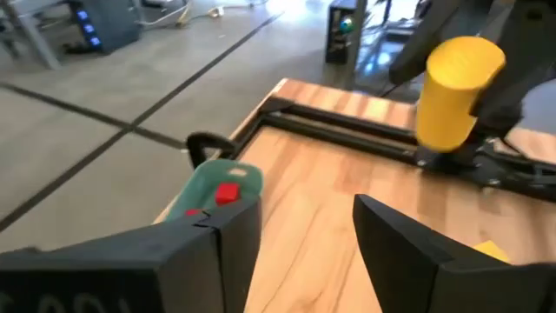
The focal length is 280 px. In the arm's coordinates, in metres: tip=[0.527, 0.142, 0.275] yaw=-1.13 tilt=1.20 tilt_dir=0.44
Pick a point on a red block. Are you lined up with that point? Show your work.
Red block: pixel (228, 188)
Where the gripper would land if it went straight down: below the image
Offset right in the image ≈ -0.092 m
Offset up in the image ≈ 0.228 m
Image right, in the arm's axes = (cos(yaw), sin(yaw)) = (cos(-1.13), sin(-1.13)) = (0.427, -0.904)
Image up, in the arm's axes = (-sin(yaw), cos(yaw)) = (0.904, 0.427)
Move = offset right · image right + offset up · image up = -0.092 · (0.427, -0.904) + 0.228 · (0.904, 0.427) = (0.167, 0.181) m
Target = tip + move = (0.527, 0.142) + (0.167, 0.181) = (0.694, 0.323) m
Distance to move = √(0.167² + 0.181²) = 0.246 m
Lined up (within 0.02 m)? 0.246 ≥ 0.02, so no
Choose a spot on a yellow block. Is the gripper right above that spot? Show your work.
Yellow block: pixel (466, 61)
Where the gripper would land if it went straight down: below the image
Offset right in the image ≈ 0.067 m
Offset up in the image ≈ 0.044 m
Image right, in the arm's axes = (cos(yaw), sin(yaw)) = (cos(-1.13), sin(-1.13)) = (0.427, -0.904)
Image up, in the arm's axes = (-sin(yaw), cos(yaw)) = (0.904, 0.427)
Move = offset right · image right + offset up · image up = 0.067 · (0.427, -0.904) + 0.044 · (0.904, 0.427) = (0.068, -0.042) m
Target = tip + move = (0.527, 0.142) + (0.068, -0.042) = (0.595, 0.100) m
Distance to move = √(0.068² + (-0.042)²) = 0.080 m
Lined up (within 0.02 m)? 0.080 ≥ 0.02, so no
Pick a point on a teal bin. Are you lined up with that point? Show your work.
Teal bin: pixel (217, 172)
Where the gripper would land if it went straight down: below the image
Offset right in the image ≈ -0.111 m
Offset up in the image ≈ 0.249 m
Image right, in the arm's axes = (cos(yaw), sin(yaw)) = (cos(-1.13), sin(-1.13)) = (0.427, -0.904)
Image up, in the arm's axes = (-sin(yaw), cos(yaw)) = (0.904, 0.427)
Move = offset right · image right + offset up · image up = -0.111 · (0.427, -0.904) + 0.249 · (0.904, 0.427) = (0.178, 0.207) m
Target = tip + move = (0.527, 0.142) + (0.178, 0.207) = (0.705, 0.349) m
Distance to move = √(0.178² + 0.207²) = 0.273 m
Lined up (within 0.02 m)? 0.273 ≥ 0.02, so no
